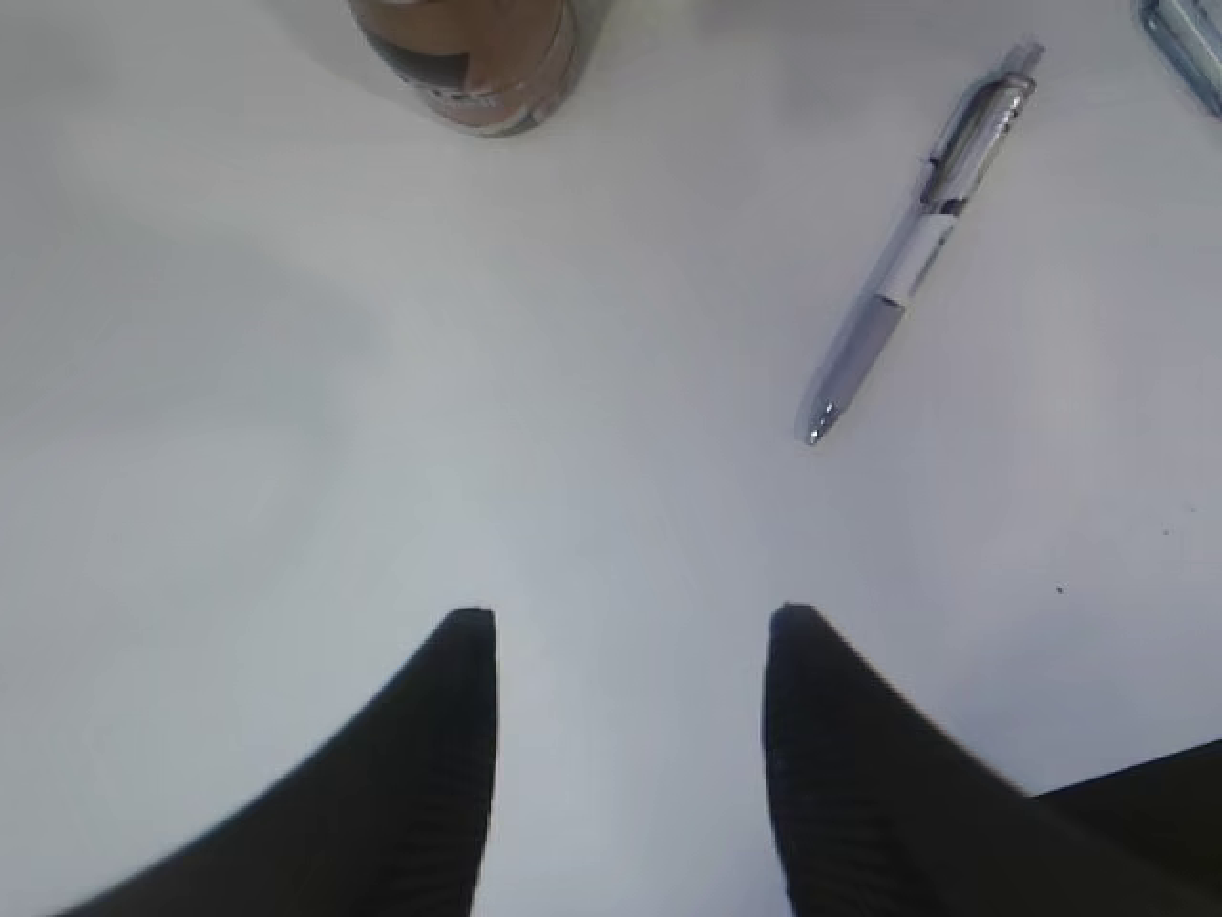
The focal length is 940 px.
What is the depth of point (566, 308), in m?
0.33
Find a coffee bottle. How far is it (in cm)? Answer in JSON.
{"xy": [489, 62], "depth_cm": 24.9}
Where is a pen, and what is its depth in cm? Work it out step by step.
Location: (969, 144)
Opposite edges: (810, 419), (1029, 43)
Apparent size = √((1029 − 810)² + (419 − 43)²) = 435 px
Real size ≈ 14.3 cm
Depth = focal length × real size ÷ apparent size = 940 × 14.3 ÷ 435 = 30.9 cm
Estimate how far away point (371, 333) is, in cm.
33.5
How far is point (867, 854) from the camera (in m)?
0.08
